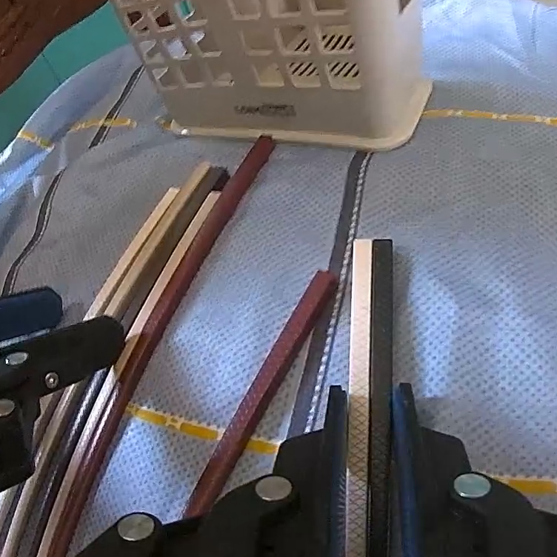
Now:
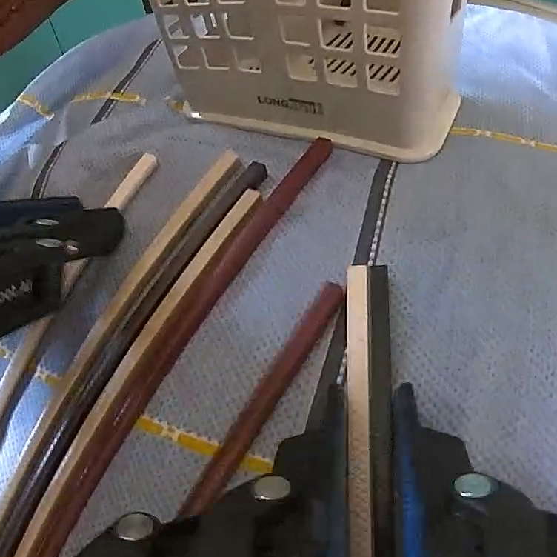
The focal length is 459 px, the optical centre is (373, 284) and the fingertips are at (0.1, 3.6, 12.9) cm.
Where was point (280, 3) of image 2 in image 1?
[238, 18]
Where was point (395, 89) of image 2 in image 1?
[357, 84]
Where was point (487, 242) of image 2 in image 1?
[463, 217]
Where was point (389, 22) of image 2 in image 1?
[339, 21]
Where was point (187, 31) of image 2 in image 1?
[164, 54]
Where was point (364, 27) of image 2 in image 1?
[316, 28]
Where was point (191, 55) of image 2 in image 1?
[171, 76]
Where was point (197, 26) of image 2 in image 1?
[173, 48]
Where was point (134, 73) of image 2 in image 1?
[124, 98]
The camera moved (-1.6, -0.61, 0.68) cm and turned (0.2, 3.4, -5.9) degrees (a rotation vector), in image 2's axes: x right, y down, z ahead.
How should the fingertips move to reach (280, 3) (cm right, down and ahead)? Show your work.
Same point in image 1: (238, 18)
Lens distortion: too large to triangulate
Depth by eye ≈ 14.5 cm
Right of the camera ≈ -3.5 cm
Down from the camera ≈ -10.5 cm
Offset = (right, down, depth) - fingertips = (-3.5, -10.5, 14.5) - (0.1, 3.6, 12.9) = (-3.6, -14.1, 1.6) cm
Would the fingertips close on that exact spot? no
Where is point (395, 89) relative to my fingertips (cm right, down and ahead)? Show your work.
Same point in image 1: (357, 84)
Lens distortion: significant, but it mostly cancels in the depth
Without the rotation = (357, 84) rotated by (-0.2, -3.4, 5.9) degrees = (350, 83)
Disparity in x = 350 - 395 = -45 px
Pixels from centre = 350 - 373 = -23 px
Depth = (focal length * move right - pixels from centre * move ahead) / disparity = (459 * (-1.6) - (-23) * 0.68) / (-45) = (-734.4 - (-15.64)) / (-45) = -718.76 / (-45) = 16.0 cm
Right of the camera ≈ 0.9 cm
Down from the camera ≈ -7.3 cm
Offset = (right, down, depth) - fingertips = (0.9, -7.3, 16.0) - (0.1, 3.6, 12.9) = (0.8, -10.9, 3.1) cm
Would the fingertips close on that exact spot? no
